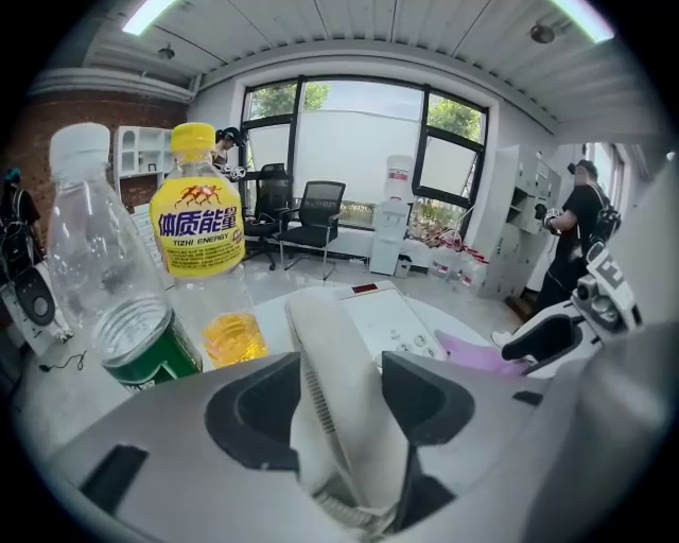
the spot at pixel (x=276, y=175) depth from viewpoint (cm): 170
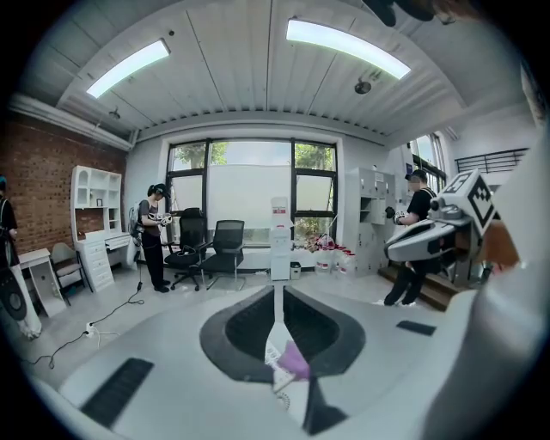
the spot at pixel (x=381, y=140) depth from viewpoint (cm): 211
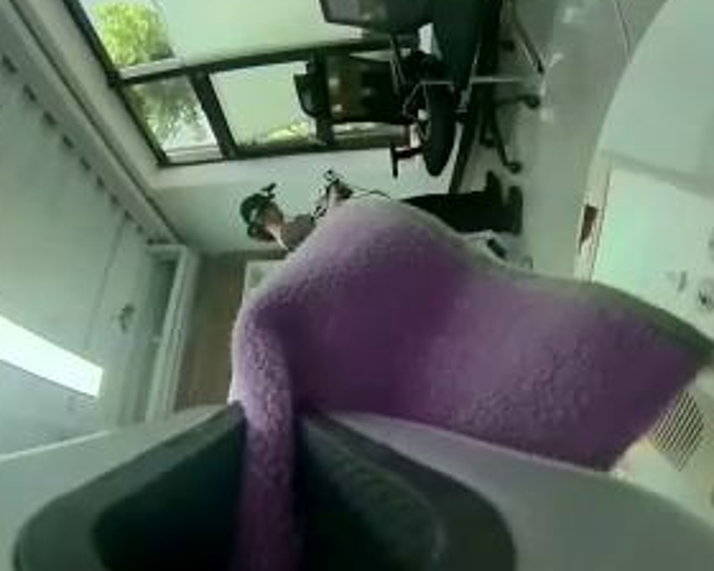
the spot at pixel (x=184, y=144) depth from viewpoint (cm): 290
